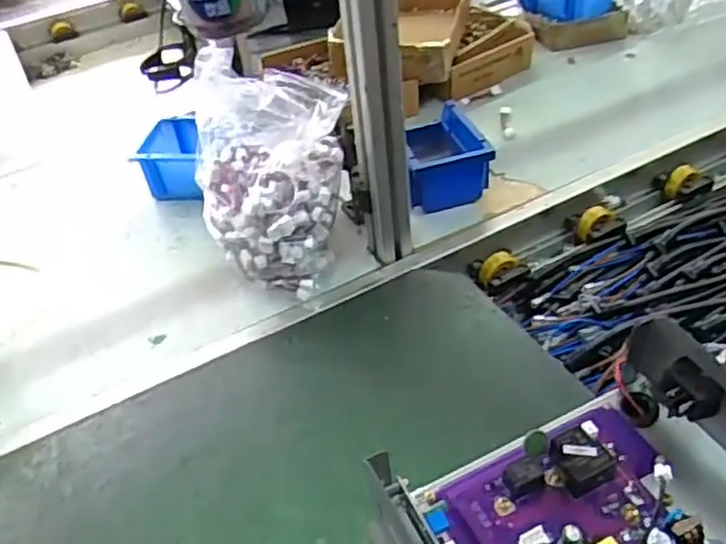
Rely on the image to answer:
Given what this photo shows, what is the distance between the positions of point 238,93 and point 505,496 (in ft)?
1.647

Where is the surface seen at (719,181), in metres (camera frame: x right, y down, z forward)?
(0.467, -0.119, 0.931)

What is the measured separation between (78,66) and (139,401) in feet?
3.384

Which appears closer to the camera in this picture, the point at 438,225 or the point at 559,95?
the point at 438,225

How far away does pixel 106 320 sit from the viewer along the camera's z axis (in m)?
0.776

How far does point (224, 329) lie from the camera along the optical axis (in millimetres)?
739

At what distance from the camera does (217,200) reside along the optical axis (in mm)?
739

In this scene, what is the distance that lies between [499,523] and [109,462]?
37.5 cm

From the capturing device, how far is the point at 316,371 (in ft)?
2.246

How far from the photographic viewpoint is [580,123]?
3.199 feet

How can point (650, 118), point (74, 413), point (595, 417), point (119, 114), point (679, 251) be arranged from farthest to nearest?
point (119, 114)
point (650, 118)
point (679, 251)
point (74, 413)
point (595, 417)

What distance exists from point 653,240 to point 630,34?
0.489 metres

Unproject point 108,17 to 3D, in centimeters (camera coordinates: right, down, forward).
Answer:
(-55.2, -55.2, 154.1)

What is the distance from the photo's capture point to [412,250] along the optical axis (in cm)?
80.0

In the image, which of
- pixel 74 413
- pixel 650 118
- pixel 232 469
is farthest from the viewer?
pixel 650 118

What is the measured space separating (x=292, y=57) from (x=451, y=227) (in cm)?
45.6

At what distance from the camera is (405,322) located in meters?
0.705

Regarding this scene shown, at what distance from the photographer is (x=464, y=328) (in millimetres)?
687

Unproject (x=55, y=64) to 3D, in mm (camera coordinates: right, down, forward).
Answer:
(-634, -426, 1461)

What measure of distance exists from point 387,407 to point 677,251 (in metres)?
0.401

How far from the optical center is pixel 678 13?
44.32 inches

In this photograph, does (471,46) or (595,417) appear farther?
(471,46)

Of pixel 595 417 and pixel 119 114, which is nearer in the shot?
pixel 595 417
